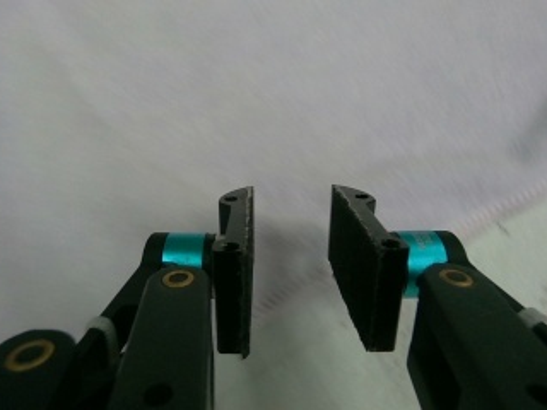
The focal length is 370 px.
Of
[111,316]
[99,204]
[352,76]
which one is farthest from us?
[352,76]

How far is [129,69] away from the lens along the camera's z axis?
0.549 feet

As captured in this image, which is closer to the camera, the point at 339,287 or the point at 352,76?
the point at 339,287

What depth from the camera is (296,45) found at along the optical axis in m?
0.178

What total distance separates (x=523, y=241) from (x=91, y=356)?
0.480ft

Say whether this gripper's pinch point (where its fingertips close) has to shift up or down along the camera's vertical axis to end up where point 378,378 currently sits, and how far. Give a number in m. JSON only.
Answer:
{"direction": "down", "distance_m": 0.047}

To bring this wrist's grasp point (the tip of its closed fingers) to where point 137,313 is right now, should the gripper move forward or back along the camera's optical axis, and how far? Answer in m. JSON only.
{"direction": "back", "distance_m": 0.052}

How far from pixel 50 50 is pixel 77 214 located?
0.092m

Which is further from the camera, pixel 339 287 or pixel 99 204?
pixel 99 204

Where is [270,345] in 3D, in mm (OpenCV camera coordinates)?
(-1, 45, 118)

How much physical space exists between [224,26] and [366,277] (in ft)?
0.498

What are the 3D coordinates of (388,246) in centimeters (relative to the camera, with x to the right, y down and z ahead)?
(2.3, 0.9, 7.7)

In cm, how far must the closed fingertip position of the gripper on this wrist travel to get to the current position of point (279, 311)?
3.1

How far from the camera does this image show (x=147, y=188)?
14.1 cm

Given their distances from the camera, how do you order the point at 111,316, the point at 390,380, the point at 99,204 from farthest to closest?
the point at 99,204 > the point at 390,380 > the point at 111,316

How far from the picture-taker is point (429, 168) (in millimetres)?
151

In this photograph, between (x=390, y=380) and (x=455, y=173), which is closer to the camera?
(x=390, y=380)

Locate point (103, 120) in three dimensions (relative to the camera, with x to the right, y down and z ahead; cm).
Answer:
(-7.2, -3.6, 15.4)

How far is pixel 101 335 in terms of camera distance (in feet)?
0.206

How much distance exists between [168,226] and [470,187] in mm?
117

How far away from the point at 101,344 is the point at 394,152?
0.421 feet

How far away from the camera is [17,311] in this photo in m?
0.118

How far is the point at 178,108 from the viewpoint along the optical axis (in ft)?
0.519

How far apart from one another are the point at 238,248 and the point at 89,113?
118 mm

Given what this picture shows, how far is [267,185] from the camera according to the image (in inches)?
5.65

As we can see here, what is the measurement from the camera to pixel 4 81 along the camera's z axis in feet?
0.530

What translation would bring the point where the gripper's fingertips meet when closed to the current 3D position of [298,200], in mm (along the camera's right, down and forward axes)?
(6, -8, 28)
